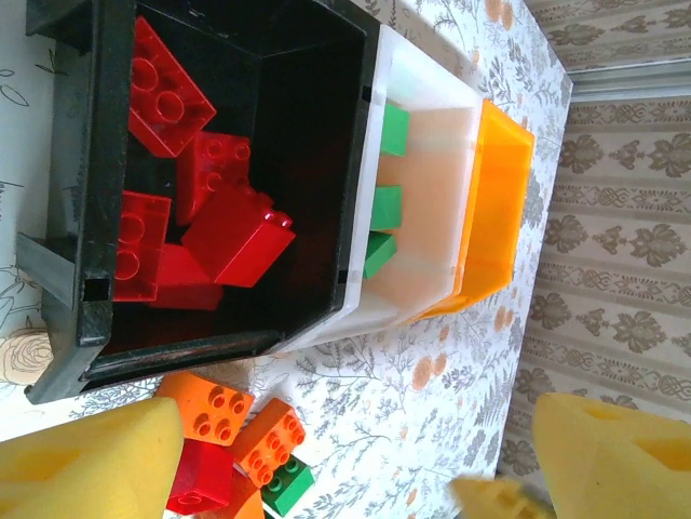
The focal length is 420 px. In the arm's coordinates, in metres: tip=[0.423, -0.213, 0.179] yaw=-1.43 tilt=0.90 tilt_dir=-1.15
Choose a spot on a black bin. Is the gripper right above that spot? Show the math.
Black bin: at (103, 161)
Going straight down, the gripper lands at: (110, 298)
Offset right in the image ≈ -0.016 m
Offset up in the image ≈ 0.056 m
Image right, in the arm's axes = (cos(yaw), sin(yaw)) = (cos(-1.43), sin(-1.43)) = (0.140, -0.990)
Image up, in the arm's axes = (-sin(yaw), cos(yaw)) = (0.990, 0.140)
Move = offset right · image right + offset up · image up = -0.016 · (0.140, -0.990) + 0.056 · (0.990, 0.140) = (0.053, 0.024) m
Target = tip + move = (0.423, -0.213) + (0.053, 0.024) = (0.476, -0.189) m
Distance to move = √(0.053² + 0.024²) = 0.058 m
Lined up (within 0.02 m)? 0.058 ≥ 0.02, so no
